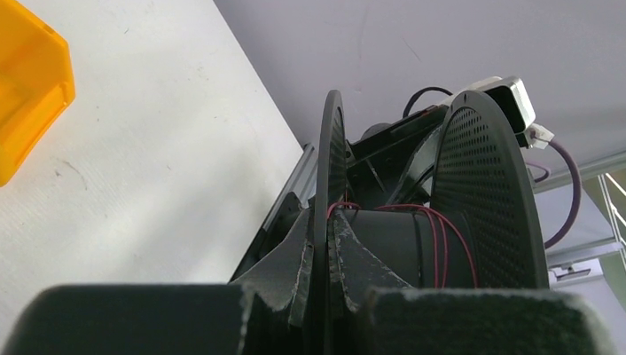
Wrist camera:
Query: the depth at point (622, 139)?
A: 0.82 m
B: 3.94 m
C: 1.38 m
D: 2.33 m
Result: A
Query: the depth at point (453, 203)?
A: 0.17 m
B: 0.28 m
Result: A
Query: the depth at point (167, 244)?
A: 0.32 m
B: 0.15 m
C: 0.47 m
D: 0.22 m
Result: C
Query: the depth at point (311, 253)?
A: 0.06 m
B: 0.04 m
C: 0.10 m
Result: C
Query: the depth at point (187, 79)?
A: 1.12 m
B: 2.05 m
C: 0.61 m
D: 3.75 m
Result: C
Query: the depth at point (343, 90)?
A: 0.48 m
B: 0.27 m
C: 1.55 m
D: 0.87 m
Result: D
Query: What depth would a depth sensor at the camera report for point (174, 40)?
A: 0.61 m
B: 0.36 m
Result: A
